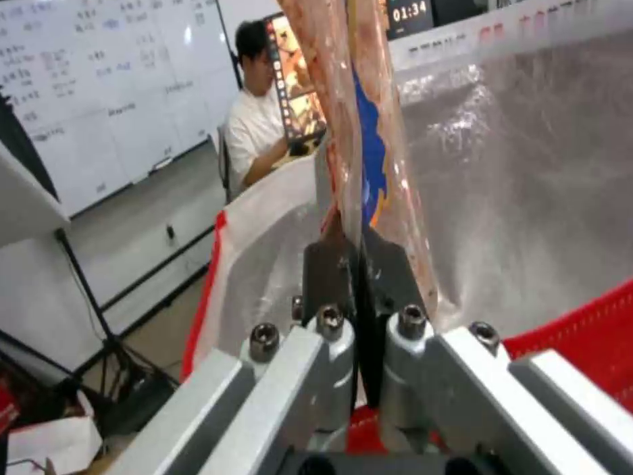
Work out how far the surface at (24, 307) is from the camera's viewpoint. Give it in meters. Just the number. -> 2.13
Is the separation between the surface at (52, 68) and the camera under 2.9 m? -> yes
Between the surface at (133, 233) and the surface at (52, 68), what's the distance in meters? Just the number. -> 0.98
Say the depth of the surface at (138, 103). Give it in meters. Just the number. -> 2.52
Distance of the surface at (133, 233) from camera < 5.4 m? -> yes
